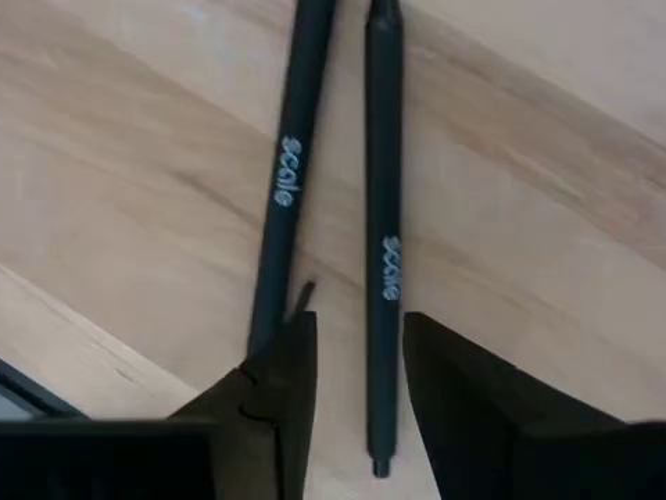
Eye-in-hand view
- How far is it from the fingertips to the slim black pen near 290,175? Use a full sentence.
- The separation between the fingertips and the slim black pen near 290,175 measures 0.045 m.
